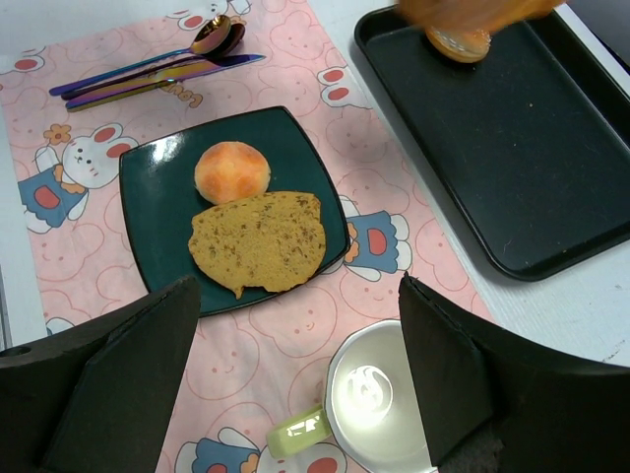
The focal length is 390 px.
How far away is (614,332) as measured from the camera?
34.1cm

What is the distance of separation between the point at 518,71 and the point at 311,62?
0.782 feet

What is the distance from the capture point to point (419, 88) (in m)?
0.43

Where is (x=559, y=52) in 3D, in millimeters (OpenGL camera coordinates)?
(284, 220, -443)

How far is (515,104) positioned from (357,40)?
0.618ft

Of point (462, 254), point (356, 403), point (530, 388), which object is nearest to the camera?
point (530, 388)

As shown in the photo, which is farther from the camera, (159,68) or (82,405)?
(159,68)

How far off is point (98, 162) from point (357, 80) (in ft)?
0.94

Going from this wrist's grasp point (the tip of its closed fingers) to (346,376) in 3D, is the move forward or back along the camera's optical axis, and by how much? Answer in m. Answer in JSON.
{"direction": "forward", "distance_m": 0.154}

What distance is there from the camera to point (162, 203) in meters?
0.35

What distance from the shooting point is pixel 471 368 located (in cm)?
8.5

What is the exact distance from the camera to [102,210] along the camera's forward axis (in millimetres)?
363

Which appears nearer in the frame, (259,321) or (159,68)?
(259,321)

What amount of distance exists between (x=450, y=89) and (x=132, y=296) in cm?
39.1

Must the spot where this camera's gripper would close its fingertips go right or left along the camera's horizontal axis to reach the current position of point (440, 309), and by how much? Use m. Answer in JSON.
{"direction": "right", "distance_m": 0.041}

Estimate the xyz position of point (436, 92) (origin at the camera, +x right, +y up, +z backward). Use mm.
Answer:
(135, 167, -426)

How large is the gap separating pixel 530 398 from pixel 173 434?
305mm

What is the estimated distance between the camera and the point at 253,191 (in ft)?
1.09

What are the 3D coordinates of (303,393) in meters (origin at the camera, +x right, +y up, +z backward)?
(-0.010, -0.123, -0.313)

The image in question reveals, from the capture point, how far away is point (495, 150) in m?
0.40

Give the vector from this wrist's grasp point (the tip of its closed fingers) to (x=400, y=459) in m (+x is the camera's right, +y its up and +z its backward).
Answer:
(0.052, -0.100, -0.055)

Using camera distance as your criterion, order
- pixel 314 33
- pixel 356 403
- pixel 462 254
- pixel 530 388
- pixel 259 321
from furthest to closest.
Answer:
1. pixel 314 33
2. pixel 462 254
3. pixel 259 321
4. pixel 356 403
5. pixel 530 388

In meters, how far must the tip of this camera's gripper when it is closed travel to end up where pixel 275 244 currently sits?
0.17

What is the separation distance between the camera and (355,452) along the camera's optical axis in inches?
7.99

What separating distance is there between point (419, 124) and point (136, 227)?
300 millimetres

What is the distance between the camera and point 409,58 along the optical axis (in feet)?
1.45

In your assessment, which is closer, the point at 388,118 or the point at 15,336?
the point at 15,336
